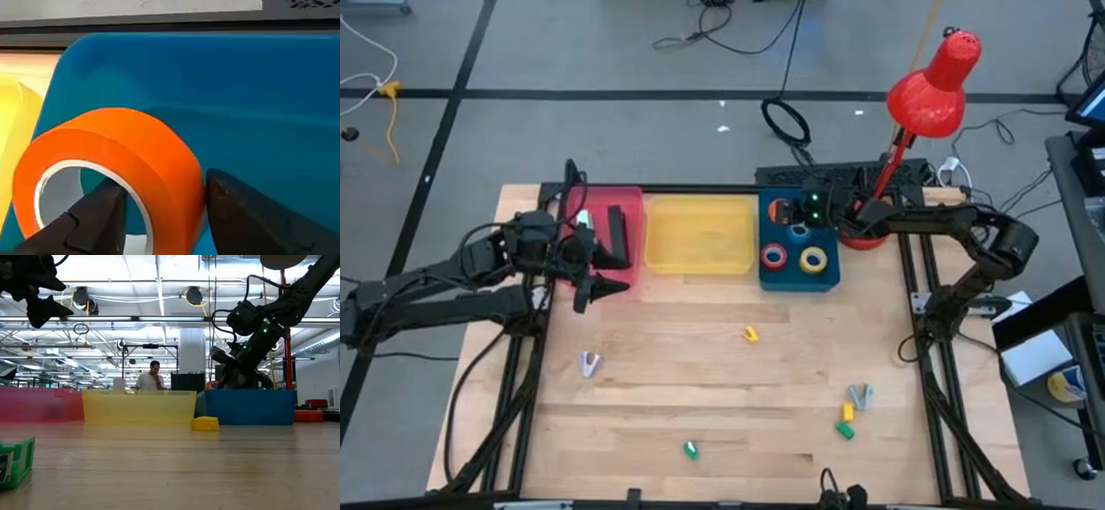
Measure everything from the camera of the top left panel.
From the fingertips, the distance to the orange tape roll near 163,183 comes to 22 mm.
